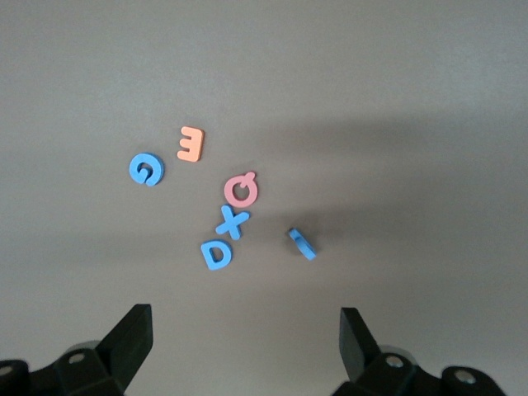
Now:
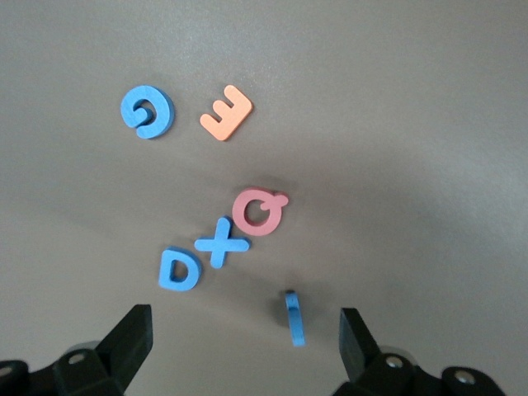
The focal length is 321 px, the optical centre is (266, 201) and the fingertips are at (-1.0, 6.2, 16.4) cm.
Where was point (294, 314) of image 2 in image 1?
[300, 241]
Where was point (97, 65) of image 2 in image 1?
[105, 159]
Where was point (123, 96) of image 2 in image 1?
[128, 168]
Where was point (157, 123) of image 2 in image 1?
[155, 172]
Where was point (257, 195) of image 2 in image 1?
[235, 181]
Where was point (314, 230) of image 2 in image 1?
[282, 182]
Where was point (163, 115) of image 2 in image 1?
[156, 165]
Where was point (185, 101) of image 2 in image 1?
[164, 151]
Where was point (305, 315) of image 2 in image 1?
[308, 238]
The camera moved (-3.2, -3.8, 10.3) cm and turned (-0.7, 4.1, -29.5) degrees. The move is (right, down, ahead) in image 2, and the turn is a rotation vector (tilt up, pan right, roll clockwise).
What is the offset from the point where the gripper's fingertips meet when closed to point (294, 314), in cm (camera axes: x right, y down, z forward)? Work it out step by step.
Same point in image 1: (300, 241)
Lens distortion: small
Without the rotation = (300, 241) rotated by (0.7, -4.1, 29.5) degrees = (255, 243)
Parallax in y = 243 - 314 = -71 px
Pixels from centre = 243 - 201 = 42 px
Depth = (focal length * move down - pixels from centre * move ahead) / parallax = (321 * (-3.8) - 42 * 10.3) / (-71) = (-1219.8 - 432.6) / (-71) = -1652.4 / (-71) = 23.3 cm
Right of the camera = (x - centre x) * depth / focal length = (294 - 266) * 23.3 / 321 = 2.0 cm
Down from the camera = (y - centre y) * depth / focal length = (314 - 201) * 23.3 / 321 = 8.2 cm
From the fingertips = (right, down, depth) - fingertips = (2.0, 8.2, 23.3) - (-1.0, 6.2, 16.4) = (3.0, 2.0, 6.9) cm
Between the fingers? no
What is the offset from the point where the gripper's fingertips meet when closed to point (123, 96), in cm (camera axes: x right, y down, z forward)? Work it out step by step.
Same point in image 1: (128, 168)
Lens distortion: small
Without the rotation = (128, 168) rotated by (0.7, -4.1, 29.5) degrees = (137, 91)
Parallax in x = 137 - 123 = 14 px
Pixels from centre = 137 - 266 = -129 px
Depth = (focal length * move right - pixels from centre * move ahead) / parallax = (321 * (-3.2) - (-129) * 10.3) / 14 = (-1027.2 - (-1328.7)) / 14 = 301.5 / 14 = 21.5 cm
Right of the camera = (x - centre x) * depth / focal length = (123 - 266) * 21.5 / 321 = -9.6 cm
Down from the camera = (y - centre y) * depth / focal length = (96 - 201) * 21.5 / 321 = -7.0 cm
From the fingertips = (right, down, depth) - fingertips = (-9.6, -7.0, 21.5) - (-1.0, 6.2, 16.4) = (-8.6, -13.2, 5.1) cm
Between the fingers? no
